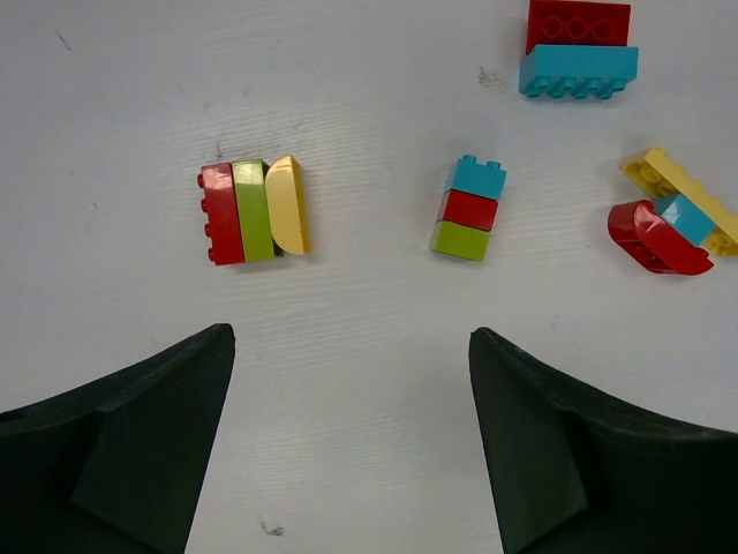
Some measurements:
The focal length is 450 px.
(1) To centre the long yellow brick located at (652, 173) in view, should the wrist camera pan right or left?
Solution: right
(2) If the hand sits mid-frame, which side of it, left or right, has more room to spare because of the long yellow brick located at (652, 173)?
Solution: left
